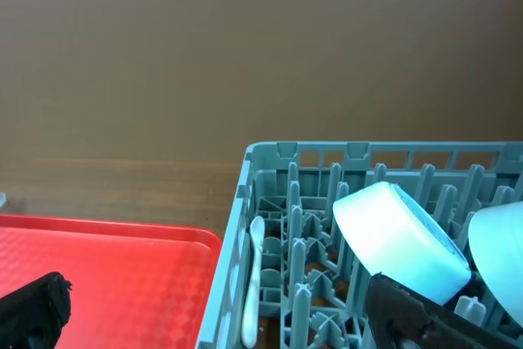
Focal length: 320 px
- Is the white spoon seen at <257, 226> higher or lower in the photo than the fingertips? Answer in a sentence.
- In the photo, the white spoon seen at <257, 226> appears higher than the fingertips.
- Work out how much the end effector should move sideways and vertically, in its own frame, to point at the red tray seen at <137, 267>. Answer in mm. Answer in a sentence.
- Aligning the claw with the red tray seen at <137, 267> in the gripper's frame takes 100 millimeters left and 193 millimeters down.
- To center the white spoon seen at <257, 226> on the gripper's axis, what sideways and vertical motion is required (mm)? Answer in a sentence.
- The in-plane displacement from the gripper axis to the white spoon seen at <257, 226> amounts to 46 millimeters right and 140 millimeters down.
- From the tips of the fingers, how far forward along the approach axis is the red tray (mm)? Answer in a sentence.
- Projected onto the approach axis, the distance from the fingertips to the red tray comes to 230 millimeters.
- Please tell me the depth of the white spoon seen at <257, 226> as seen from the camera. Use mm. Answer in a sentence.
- The white spoon seen at <257, 226> has a depth from the camera of 371 millimeters.
